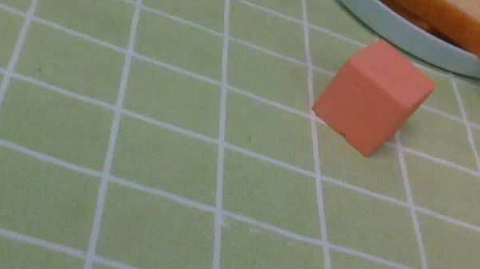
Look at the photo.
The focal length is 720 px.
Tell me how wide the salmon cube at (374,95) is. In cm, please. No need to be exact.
Approximately 5 cm
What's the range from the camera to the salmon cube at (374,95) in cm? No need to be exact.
Approximately 33 cm
